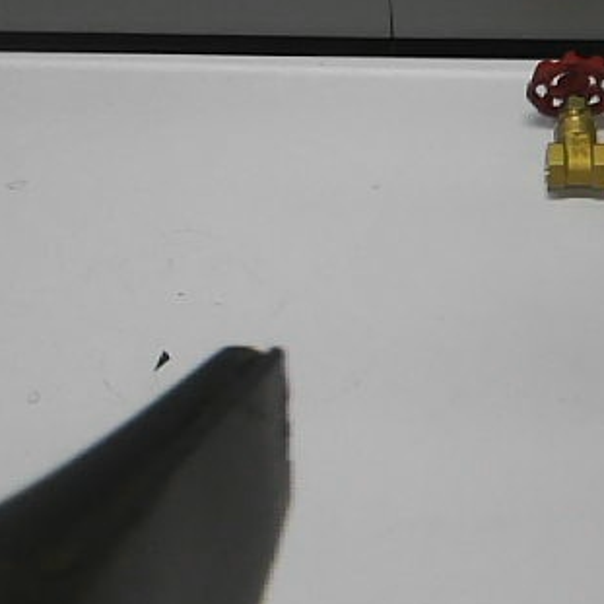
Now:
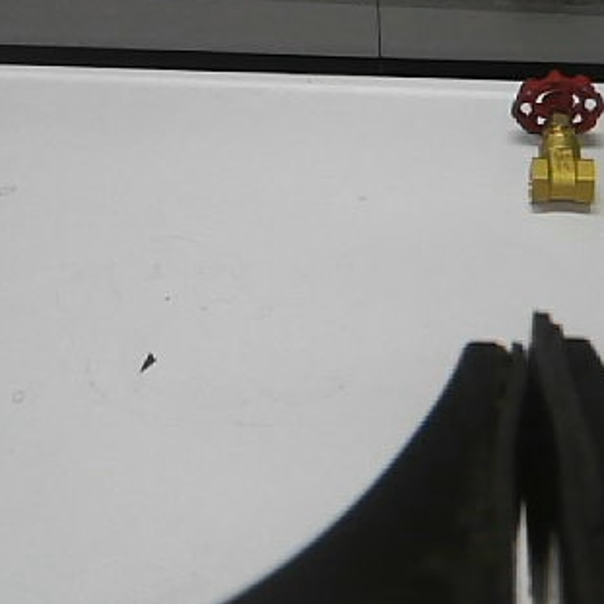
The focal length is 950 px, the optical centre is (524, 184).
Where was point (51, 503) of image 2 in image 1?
hidden
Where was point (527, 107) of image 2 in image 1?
[542, 89]
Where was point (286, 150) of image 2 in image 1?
[298, 136]
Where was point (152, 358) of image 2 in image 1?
[166, 356]
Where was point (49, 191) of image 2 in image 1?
[61, 183]
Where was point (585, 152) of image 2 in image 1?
[602, 135]
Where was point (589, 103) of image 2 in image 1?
out of view
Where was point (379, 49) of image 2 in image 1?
[391, 29]
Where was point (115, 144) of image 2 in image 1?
[126, 133]
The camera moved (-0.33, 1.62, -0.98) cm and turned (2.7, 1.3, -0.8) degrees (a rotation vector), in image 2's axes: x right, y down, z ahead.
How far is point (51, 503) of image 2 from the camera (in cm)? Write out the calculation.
In image 1: hidden, so can't triangulate
Estimated depth ≈ 36.5 cm
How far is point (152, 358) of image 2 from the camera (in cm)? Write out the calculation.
In image 1: (166, 356)
Lens distortion: small
Without the rotation = (166, 356) rotated by (-2.7, -1.3, 0.8) degrees = (135, 399)
Parallax in y = 399 - 358 = 41 px
Pixels from centre = 399 - 184 = 215 px
Depth = (focal length * move down - pixels from centre * move ahead) / parallax = (950 * 1.62 - 215 * (-0.98)) / 41 = (1539 - (-210.7)) / 41 = 1749.7 / 41 = 42.7 cm
